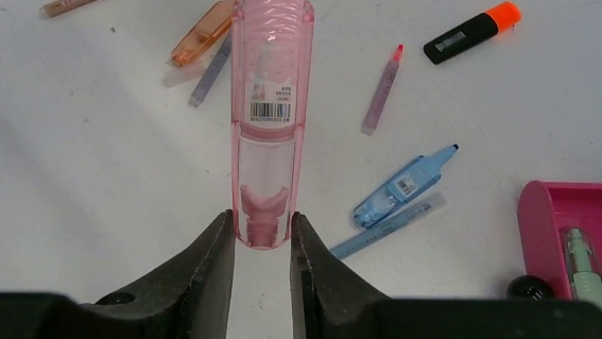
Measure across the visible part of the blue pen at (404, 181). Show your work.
Actual size ≈ 2.6 cm
Endpoints: (397, 171), (416, 197)
Apparent size = √((416 - 397)² + (197 - 171)²) = 32 px
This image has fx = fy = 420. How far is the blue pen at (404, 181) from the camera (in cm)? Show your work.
Distance from the camera = focal length × actual size / apparent size = 420 × 2.6 / 32 = 34.1 cm
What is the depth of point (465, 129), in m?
0.380
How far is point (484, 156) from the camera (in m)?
0.370
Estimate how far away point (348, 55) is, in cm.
40.8
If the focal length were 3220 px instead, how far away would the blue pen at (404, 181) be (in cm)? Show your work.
Distance from the camera = focal length × actual size / apparent size = 3220 × 2.6 / 32 = 261.6 cm
